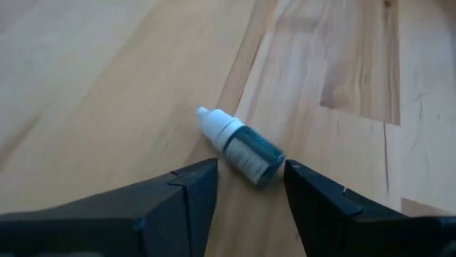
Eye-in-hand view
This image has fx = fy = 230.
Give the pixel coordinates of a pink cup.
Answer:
Not found
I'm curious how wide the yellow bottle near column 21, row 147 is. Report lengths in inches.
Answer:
Not in frame
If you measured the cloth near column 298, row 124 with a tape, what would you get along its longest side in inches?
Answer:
Can't see any cloth
